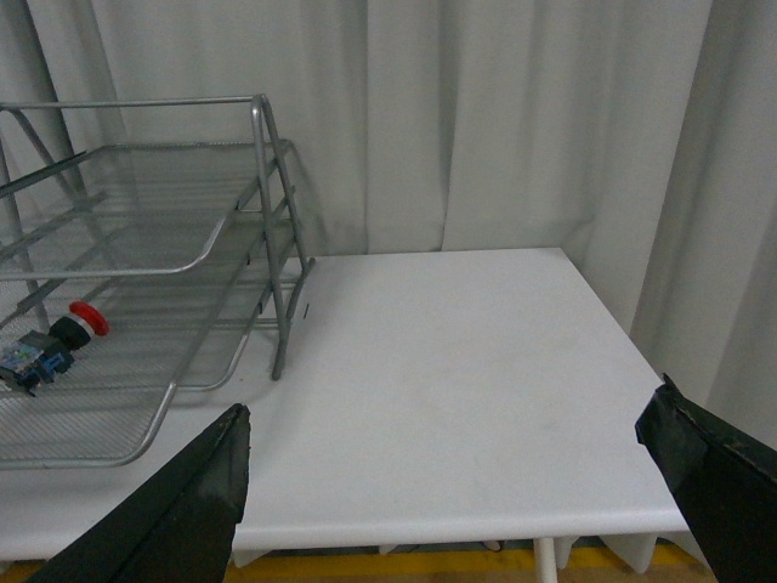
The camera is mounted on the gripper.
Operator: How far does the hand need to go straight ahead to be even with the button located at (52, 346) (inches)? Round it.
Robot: 9 inches.
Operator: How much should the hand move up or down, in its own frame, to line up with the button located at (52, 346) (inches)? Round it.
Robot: Down: 6 inches.
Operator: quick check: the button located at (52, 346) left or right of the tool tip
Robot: Left.
